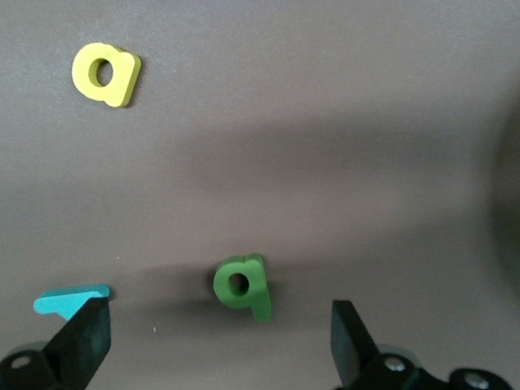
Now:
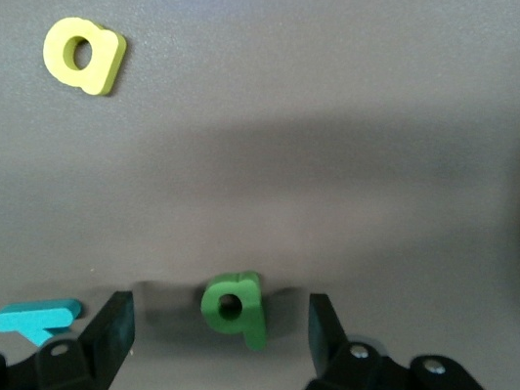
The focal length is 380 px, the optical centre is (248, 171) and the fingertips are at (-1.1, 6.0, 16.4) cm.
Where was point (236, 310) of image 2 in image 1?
[244, 287]
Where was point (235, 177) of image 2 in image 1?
[238, 172]
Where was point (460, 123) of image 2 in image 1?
[431, 117]
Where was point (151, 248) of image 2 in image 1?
[168, 237]
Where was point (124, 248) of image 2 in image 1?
[145, 238]
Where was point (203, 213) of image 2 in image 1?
[212, 204]
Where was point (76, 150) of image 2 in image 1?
[101, 154]
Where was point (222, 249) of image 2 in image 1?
[229, 235]
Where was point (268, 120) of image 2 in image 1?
[264, 122]
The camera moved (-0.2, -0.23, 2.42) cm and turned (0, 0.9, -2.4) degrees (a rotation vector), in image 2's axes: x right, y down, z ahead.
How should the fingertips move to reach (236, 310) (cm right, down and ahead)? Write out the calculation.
In image 1: (244, 287)
Lens distortion: small
Corrected for the turn = (244, 287) rotated by (0, -0.9, 2.4) degrees = (233, 287)
Shift in y = 287 - 310 = -23 px
Pixels from centre = 287 - 171 = 116 px
Depth = (focal length * move down - pixels from centre * move ahead) / shift = (380 * (-0.23) - 116 * 2.42) / (-23) = (-87.4 - 280.72) / (-23) = -368.12 / (-23) = 16.0 cm
Right of the camera = (x - centre x) * depth / focal length = (236 - 248) * 16.0 / 380 = -0.5 cm
Down from the camera = (y - centre y) * depth / focal length = (310 - 171) * 16.0 / 380 = 5.9 cm
Offset = (right, down, depth) - fingertips = (-0.5, 5.9, 16.0) - (-1.1, 6.0, 16.4) = (0.6, -0.1, -0.4) cm
Between the fingers? yes
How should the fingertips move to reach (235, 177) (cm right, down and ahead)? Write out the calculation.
In image 1: (238, 172)
Lens distortion: small
Corrected for the turn = (238, 172) rotated by (0, -0.9, 2.4) degrees = (232, 171)
Shift in y = 171 - 177 = -6 px, too small to triangulate
Depth ~ 15.1 cm
Right of the camera = (x - centre x) * depth / focal length = (235 - 248) * 15.1 / 380 = -0.5 cm
Down from the camera = (y - centre y) * depth / focal length = (177 - 171) * 15.1 / 380 = 0.2 cm
Offset = (right, down, depth) - fingertips = (-0.5, 0.2, 15.1) - (-1.1, 6.0, 16.4) = (0.6, -5.8, -1.3) cm
Between the fingers? no
